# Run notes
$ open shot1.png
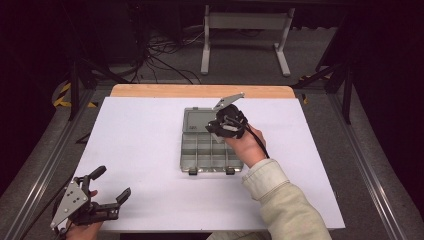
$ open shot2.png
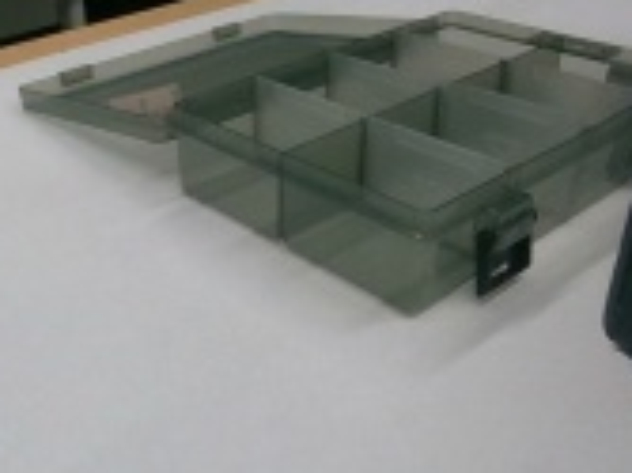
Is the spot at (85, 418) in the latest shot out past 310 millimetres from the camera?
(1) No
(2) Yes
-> 1
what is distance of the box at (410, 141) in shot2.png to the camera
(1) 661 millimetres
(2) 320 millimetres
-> 2
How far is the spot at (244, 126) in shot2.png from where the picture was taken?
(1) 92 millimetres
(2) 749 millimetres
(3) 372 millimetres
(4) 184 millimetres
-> 3
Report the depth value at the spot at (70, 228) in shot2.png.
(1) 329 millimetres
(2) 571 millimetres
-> 1
